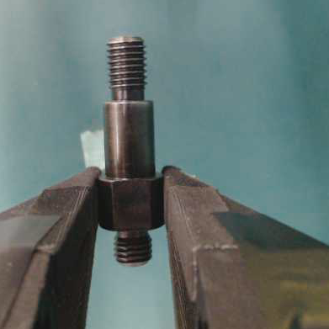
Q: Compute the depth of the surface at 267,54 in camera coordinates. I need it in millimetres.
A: Approx. 216 millimetres
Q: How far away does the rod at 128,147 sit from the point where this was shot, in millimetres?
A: Approx. 146 millimetres
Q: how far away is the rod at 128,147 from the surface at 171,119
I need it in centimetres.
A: Approx. 7.2 centimetres
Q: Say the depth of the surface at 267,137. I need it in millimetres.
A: Approx. 214 millimetres
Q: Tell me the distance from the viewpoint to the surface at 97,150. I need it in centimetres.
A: Approx. 21.4 centimetres
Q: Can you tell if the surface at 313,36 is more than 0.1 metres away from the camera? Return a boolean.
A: True
